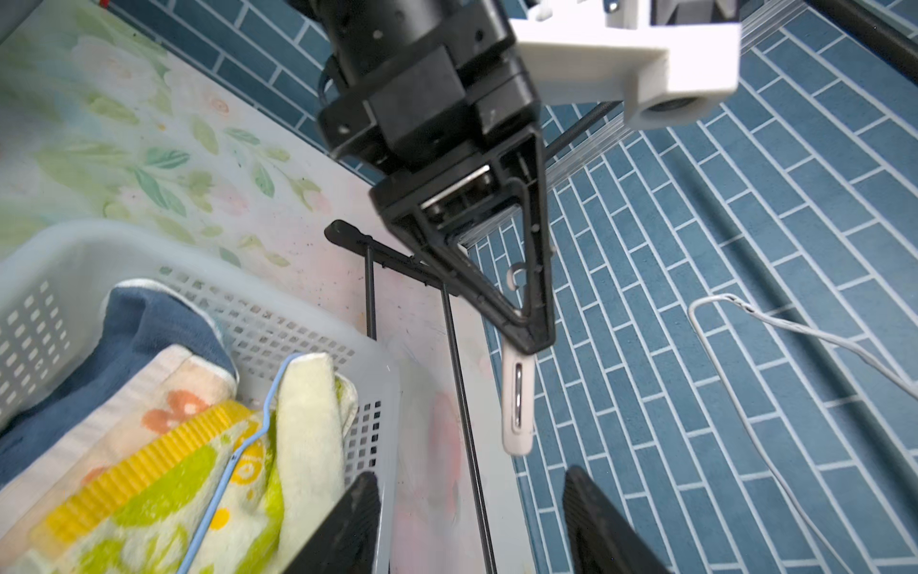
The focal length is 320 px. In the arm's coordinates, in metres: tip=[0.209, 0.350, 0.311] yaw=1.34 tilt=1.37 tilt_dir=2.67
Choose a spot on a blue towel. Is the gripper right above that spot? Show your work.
Blue towel: pixel (151, 321)
Spot straight below the gripper: (194, 563)
Offset right in the image: about -0.093 m
Offset up in the image: about 0.118 m
Image right, in the arm's axes = (cos(yaw), sin(yaw)) = (cos(1.34), sin(1.34)) = (0.229, 0.973)
Image up, in the arm's axes = (-sin(yaw), cos(yaw)) = (-0.973, 0.229)
Move = offset right * image right + offset up * image up = -0.093 * (0.229, 0.973) + 0.118 * (-0.973, 0.229) = (-0.136, -0.063) m
Goal = tip + move = (0.209, 0.350) + (-0.136, -0.063) = (0.073, 0.287) m
Length of the move = sqrt((-0.136)^2 + (-0.063)^2) = 0.150 m
Lined up (within 0.02 m)? 0.150 >= 0.02, so no
